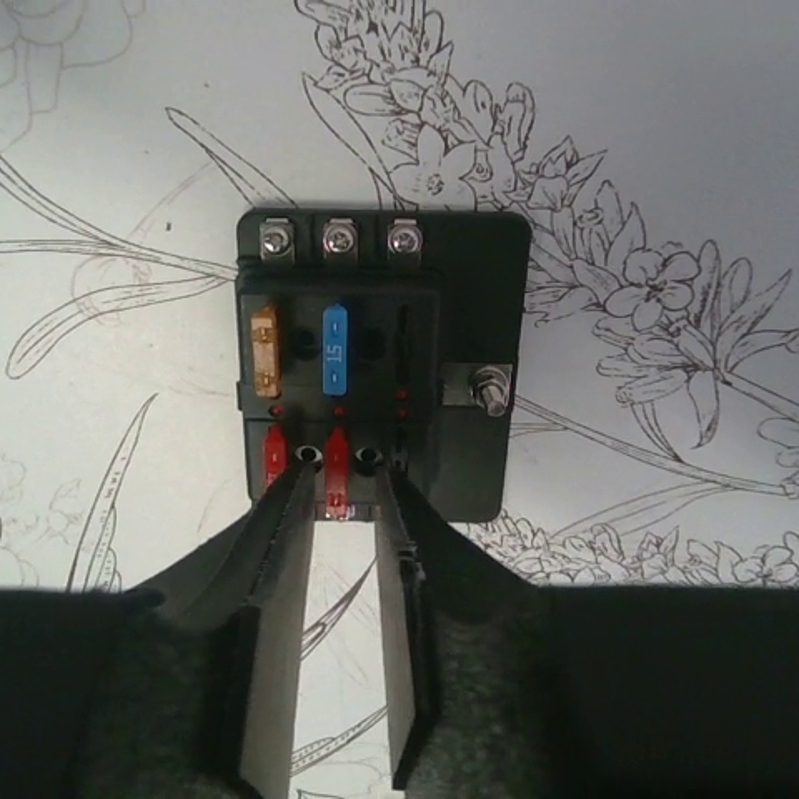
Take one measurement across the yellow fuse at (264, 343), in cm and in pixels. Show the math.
Actual size ≈ 2.0 cm
Edge pixels: (263, 309), (268, 397)
Apparent size = √((268 − 263)² + (397 − 309)²) = 88 px
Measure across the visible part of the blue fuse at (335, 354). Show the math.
Actual size ≈ 2.0 cm
Edge pixels: (335, 305), (335, 395)
Apparent size = 395 − 305 = 90 px
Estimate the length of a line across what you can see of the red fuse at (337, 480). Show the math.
Actual size ≈ 2.2 cm
Edge pixels: (335, 428), (340, 518)
Apparent size = √((340 − 335)² + (518 − 428)²) = 90 px
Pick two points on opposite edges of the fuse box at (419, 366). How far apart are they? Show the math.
Actual size ≈ 6.9 cm
Edge pixels: (242, 363), (516, 368)
Apparent size = √((516 − 242)² + (368 − 363)²) = 274 px
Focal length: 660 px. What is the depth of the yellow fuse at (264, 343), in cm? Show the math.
Depth = focal length × actual size ÷ apparent size = 660 × 2.0 ÷ 88 = 15.0 cm
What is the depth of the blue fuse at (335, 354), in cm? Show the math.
Depth = focal length × actual size ÷ apparent size = 660 × 2.0 ÷ 90 = 14.7 cm
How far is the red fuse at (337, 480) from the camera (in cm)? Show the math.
Depth = focal length × actual size ÷ apparent size = 660 × 2.2 ÷ 90 = 16.1 cm
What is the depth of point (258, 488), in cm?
16.5
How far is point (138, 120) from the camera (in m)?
0.15
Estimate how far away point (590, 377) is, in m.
0.17
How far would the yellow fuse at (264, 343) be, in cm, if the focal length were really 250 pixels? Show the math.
Depth = focal length × actual size ÷ apparent size = 250 × 2.0 ÷ 88 = 5.7 cm
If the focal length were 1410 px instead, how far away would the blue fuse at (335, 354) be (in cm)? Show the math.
Depth = focal length × actual size ÷ apparent size = 1410 × 2.0 ÷ 90 = 31.3 cm
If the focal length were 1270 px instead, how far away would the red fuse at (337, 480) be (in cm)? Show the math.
Depth = focal length × actual size ÷ apparent size = 1270 × 2.2 ÷ 90 = 31.0 cm
